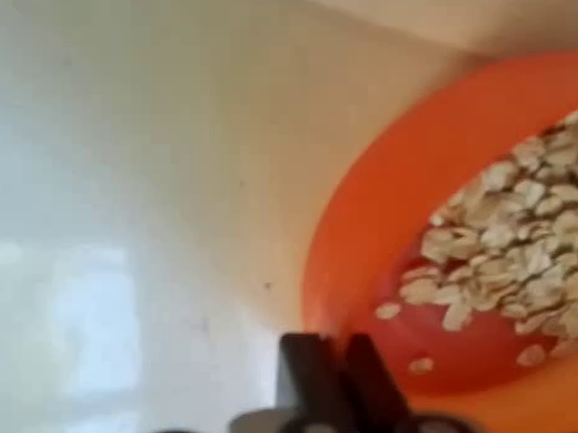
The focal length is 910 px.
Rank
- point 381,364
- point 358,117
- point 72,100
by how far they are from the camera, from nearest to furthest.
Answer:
point 381,364 < point 72,100 < point 358,117

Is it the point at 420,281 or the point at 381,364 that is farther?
the point at 420,281

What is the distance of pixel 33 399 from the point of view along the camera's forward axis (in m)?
0.210

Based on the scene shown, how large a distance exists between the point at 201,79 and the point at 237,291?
5.2 cm

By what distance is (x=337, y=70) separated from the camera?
198 mm

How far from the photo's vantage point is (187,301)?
21.1 cm

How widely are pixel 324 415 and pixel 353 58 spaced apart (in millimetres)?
90

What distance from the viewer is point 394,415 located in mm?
138

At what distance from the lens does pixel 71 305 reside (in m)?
0.202

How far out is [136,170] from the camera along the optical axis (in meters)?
0.193

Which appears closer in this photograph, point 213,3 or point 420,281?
point 213,3

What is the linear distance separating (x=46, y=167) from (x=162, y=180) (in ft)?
0.083

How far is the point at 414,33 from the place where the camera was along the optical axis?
0.656ft

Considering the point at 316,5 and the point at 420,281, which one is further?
the point at 420,281

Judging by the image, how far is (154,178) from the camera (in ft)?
0.641

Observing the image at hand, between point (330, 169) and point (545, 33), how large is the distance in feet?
0.175

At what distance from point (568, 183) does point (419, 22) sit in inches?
1.93

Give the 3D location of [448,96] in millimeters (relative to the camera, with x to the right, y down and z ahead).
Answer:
(33, -25, 202)

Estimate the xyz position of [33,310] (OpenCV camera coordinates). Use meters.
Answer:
(-0.058, 0.021, 0.200)

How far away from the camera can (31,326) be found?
0.201 metres

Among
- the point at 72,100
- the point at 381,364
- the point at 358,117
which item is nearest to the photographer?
the point at 381,364

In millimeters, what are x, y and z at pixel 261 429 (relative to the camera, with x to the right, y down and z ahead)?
(-4, 33, 140)

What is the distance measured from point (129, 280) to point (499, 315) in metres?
0.090
